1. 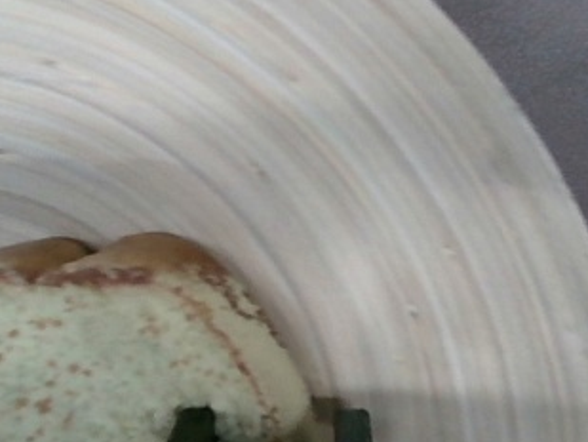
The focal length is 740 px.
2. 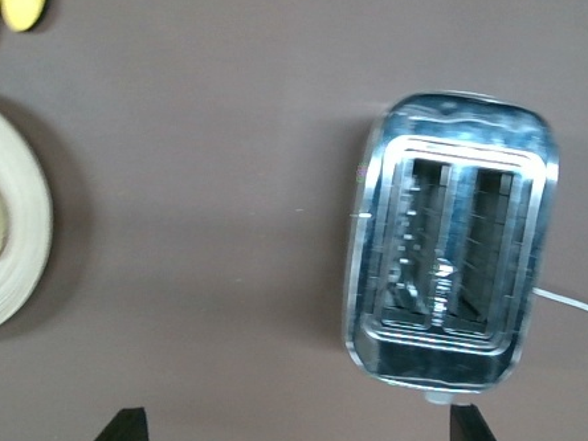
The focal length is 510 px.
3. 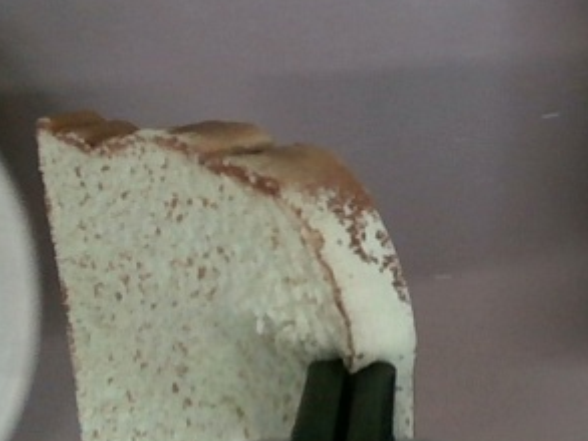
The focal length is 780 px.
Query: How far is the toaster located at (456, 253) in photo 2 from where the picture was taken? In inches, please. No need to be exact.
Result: approximately 16 inches
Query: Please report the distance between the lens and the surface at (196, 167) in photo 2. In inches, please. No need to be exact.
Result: approximately 24 inches
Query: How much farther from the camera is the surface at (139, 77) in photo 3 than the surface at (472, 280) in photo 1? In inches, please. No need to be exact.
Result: 9 inches
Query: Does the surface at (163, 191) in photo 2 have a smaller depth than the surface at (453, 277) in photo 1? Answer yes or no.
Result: no
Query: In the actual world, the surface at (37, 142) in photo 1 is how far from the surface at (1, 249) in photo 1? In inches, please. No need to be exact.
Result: approximately 1 inch
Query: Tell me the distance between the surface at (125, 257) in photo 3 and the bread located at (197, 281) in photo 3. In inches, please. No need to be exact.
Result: approximately 1 inch
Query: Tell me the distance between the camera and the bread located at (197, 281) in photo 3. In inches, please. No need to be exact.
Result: approximately 7 inches
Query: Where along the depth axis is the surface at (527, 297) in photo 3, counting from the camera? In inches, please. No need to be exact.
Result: approximately 18 inches
